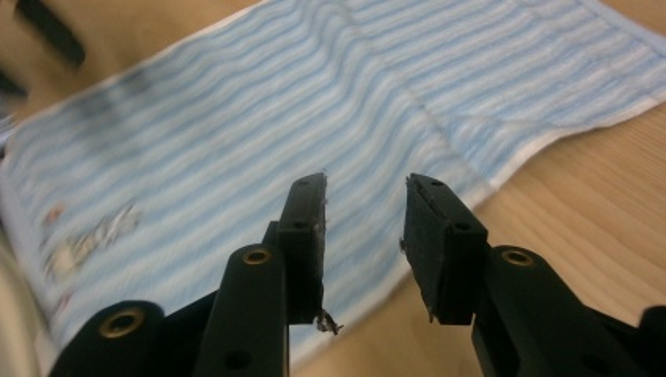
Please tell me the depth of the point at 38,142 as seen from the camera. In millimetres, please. 248 mm.
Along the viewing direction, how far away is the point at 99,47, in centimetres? About 30 cm from the camera.
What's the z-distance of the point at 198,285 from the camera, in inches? Estimated at 7 in.
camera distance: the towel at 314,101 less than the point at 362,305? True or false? False.
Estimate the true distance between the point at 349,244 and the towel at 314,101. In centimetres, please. Straight line: 11 cm.
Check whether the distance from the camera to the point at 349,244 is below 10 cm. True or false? False.
